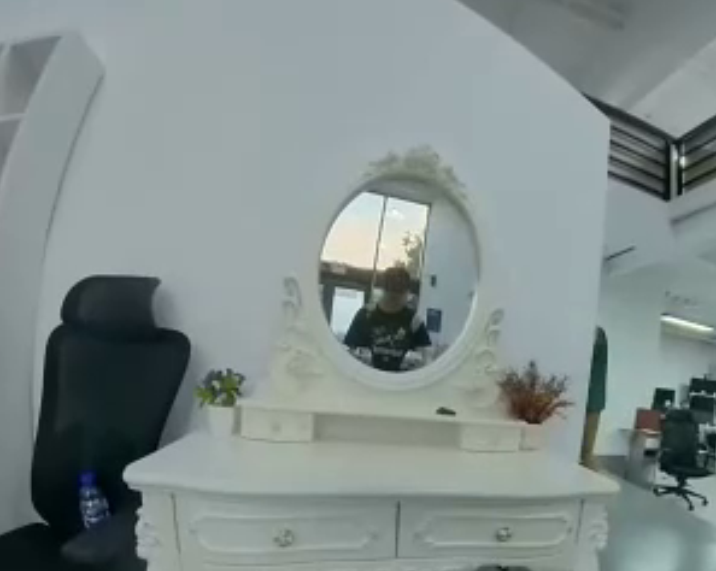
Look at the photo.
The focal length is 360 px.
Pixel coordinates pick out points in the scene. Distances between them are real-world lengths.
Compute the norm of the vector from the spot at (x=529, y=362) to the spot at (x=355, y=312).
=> 21.3 inches.
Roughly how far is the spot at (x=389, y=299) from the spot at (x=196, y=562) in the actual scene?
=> 30.7 inches.
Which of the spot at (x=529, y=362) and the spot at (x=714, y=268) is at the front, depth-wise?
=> The spot at (x=529, y=362).
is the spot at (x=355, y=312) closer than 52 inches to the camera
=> Yes.
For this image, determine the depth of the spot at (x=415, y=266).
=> 42.8 inches.
